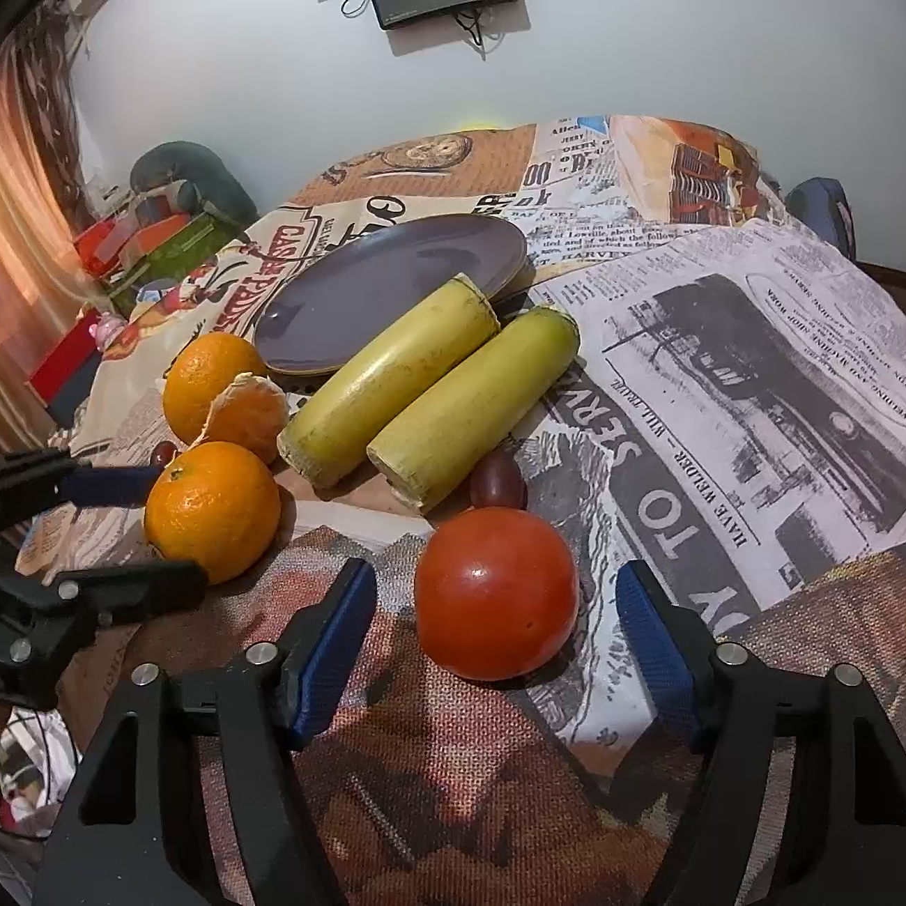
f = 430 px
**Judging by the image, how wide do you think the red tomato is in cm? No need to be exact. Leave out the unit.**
4

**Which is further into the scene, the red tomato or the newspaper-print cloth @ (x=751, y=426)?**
newspaper-print cloth

